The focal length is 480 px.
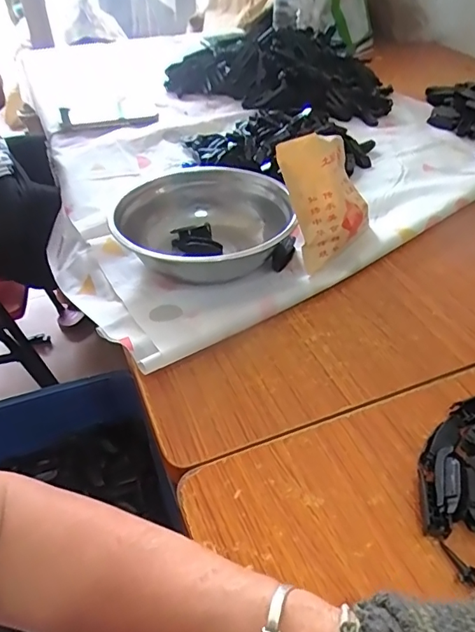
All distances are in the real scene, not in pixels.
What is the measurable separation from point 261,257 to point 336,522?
26.6 centimetres

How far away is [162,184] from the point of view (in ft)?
1.947

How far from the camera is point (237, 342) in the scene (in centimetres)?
46.1

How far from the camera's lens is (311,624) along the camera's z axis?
232 millimetres

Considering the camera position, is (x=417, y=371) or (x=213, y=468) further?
(x=417, y=371)

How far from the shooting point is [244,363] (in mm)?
446

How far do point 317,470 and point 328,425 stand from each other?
0.143ft

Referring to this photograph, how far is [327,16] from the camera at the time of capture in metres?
1.099

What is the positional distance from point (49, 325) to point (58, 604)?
3.633 ft

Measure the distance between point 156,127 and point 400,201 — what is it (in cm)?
45.5

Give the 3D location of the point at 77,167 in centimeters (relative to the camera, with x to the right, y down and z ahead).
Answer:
(-22.5, -21.0, 68.4)

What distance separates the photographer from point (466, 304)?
1.665 ft

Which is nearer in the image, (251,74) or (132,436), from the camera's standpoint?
(132,436)

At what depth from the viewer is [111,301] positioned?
0.511 m

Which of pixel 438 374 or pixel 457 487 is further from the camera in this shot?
pixel 438 374

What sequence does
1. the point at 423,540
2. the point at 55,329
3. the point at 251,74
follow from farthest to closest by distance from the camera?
the point at 55,329, the point at 251,74, the point at 423,540

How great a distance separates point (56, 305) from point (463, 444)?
1.109m

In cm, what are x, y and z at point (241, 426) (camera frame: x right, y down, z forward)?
(0.3, 9.0, 39.3)

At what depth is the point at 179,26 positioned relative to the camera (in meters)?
2.004

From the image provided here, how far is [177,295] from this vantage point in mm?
505

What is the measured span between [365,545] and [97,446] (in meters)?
0.603

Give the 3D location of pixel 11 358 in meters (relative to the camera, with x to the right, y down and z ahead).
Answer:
(-0.436, 0.082, 0.936)

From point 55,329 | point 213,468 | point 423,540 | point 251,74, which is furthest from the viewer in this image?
point 55,329
